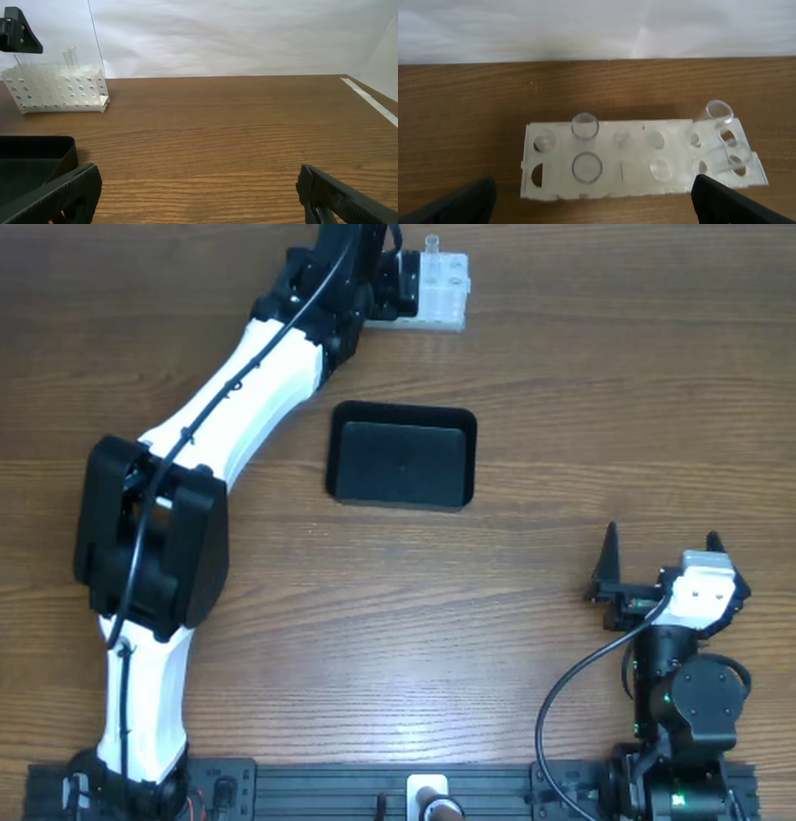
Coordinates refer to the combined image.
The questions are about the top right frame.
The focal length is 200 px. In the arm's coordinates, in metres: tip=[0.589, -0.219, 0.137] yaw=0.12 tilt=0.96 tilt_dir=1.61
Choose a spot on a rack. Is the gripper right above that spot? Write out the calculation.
Rack: pixel (640, 158)
Where the gripper would land: (588, 196)
Gap right in the picture ≈ 0.038 m
Gap up in the picture ≈ 0.029 m
Picture right, in the arm's axes = (cos(yaw), sin(yaw)) = (cos(0.12), sin(0.12)) = (0.993, 0.120)
Picture up, in the arm's axes = (-sin(yaw), cos(yaw)) = (-0.120, 0.993)
Move = gap right * picture right + gap up * picture up = 0.038 * (0.993, 0.120) + 0.029 * (-0.120, 0.993) = (0.034, 0.033) m
Goal = tip + move = (0.589, -0.219) + (0.034, 0.033) = (0.623, -0.186) m
Length of the move = sqrt(0.034^2 + 0.033^2) = 0.047 m
Lined up (within 0.02 m)? 0.047 >= 0.02, so no
